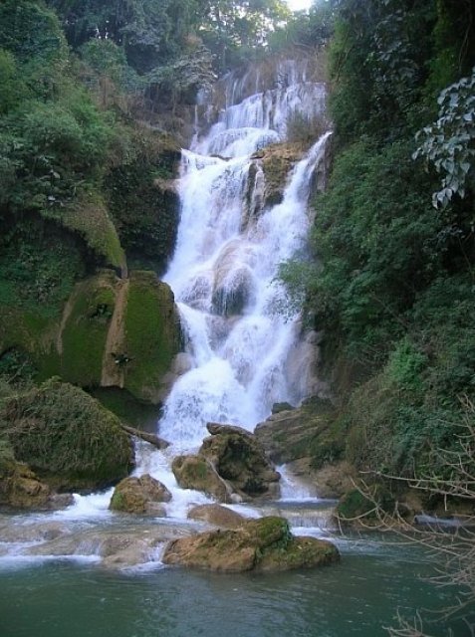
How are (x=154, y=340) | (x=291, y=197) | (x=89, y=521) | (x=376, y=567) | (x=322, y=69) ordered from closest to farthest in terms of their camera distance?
(x=376, y=567), (x=89, y=521), (x=154, y=340), (x=291, y=197), (x=322, y=69)

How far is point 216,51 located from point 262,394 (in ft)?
87.7

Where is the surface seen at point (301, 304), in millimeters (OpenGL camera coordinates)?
(1399, 317, -14695)

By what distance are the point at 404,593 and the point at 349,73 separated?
43.0 feet

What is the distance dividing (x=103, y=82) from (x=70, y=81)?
398cm

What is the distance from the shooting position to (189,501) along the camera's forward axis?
10781mm

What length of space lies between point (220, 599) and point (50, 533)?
3170 millimetres

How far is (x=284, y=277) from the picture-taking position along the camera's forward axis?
47.8 feet

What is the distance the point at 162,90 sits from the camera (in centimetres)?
2991

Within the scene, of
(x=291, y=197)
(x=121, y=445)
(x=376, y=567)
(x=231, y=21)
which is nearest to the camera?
(x=376, y=567)

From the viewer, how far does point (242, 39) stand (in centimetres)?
3844

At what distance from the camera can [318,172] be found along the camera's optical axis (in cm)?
2052

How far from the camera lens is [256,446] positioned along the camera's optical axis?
12.5m

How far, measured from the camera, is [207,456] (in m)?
11.9

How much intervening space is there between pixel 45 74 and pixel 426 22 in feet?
40.2

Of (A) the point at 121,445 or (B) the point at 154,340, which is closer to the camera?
(A) the point at 121,445

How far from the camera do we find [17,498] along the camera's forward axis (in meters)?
10.5

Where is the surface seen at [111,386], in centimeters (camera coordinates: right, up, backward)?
(-300, -162, -1588)

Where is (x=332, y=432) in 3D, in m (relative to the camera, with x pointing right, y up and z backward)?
(1.82, -2.19, -12.88)

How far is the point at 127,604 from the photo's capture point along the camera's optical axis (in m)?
6.14

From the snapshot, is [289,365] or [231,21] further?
[231,21]

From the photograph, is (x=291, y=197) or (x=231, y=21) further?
(x=231, y=21)

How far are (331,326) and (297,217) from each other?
5826 millimetres
